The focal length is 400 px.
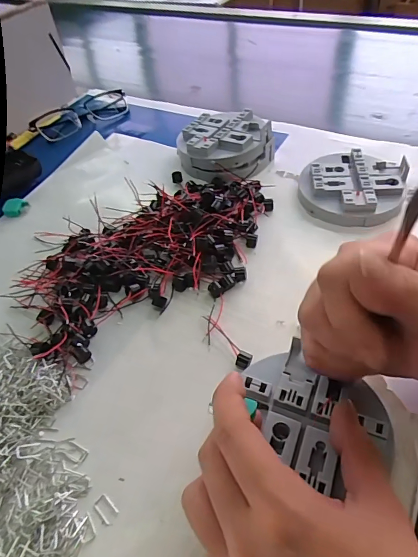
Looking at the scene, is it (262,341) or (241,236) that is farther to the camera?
(241,236)

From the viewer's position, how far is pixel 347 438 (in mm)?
219

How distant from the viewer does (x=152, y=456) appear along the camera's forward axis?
25.7cm

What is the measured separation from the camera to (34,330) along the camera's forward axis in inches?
12.72

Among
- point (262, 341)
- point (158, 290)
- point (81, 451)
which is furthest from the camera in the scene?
point (158, 290)

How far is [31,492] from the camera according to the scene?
0.242 m

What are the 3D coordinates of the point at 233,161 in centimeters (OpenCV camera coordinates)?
(2.7, -12.6, 42.4)

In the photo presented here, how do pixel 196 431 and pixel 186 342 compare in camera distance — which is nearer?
pixel 196 431

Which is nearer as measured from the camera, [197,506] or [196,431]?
[197,506]

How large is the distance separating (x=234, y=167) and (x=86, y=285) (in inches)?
8.04

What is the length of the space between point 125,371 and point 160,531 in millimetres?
110

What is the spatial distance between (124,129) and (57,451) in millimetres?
478

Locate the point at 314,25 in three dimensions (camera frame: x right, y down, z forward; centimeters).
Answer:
(20.8, -50.0, 78.0)

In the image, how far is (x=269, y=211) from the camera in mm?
396

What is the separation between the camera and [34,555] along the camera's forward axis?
21.9 cm

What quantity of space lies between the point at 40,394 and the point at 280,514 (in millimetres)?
188

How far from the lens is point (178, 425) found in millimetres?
271

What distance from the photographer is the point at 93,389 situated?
0.290 metres

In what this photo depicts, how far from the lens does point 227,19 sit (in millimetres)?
871

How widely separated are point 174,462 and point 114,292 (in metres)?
0.156

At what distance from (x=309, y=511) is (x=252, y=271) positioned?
8.44 inches

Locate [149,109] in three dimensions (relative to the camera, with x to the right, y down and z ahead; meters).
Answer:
(-0.087, -0.247, 0.578)

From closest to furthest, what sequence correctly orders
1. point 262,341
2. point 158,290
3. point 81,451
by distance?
point 81,451 → point 262,341 → point 158,290
